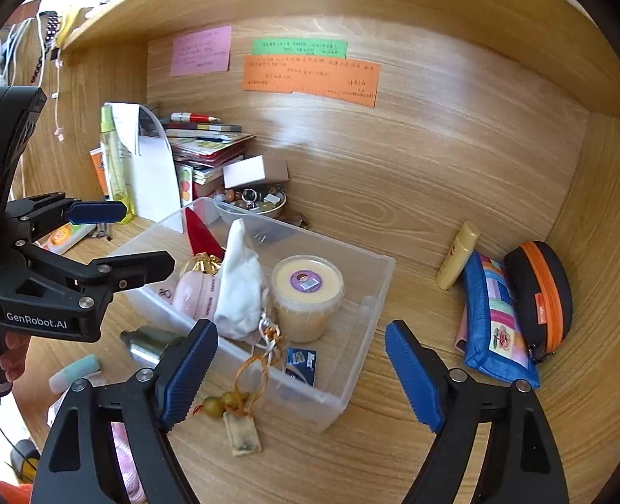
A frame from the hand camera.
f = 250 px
> If you measured from the camera, how much farther would the point at (352, 304) be than the point at (234, 357)? Round it. Tell me briefly.
Around 14 cm deeper.
> What's nearer the camera in this picture, the point at (224, 458) or the point at (513, 222)? Answer in a sentence.
The point at (224, 458) is the nearer one.
> Distance of the point at (491, 158) from the lens? Round it. Tell me briefly.
Somewhere near 26 cm.
> For this image, is the point at (215, 218) less than 80 cm away from the camera? (Y/N)
Y
> I'd like the distance from the camera to the point at (422, 344). Round it. Tell me briefly.
Maybe 26 cm.
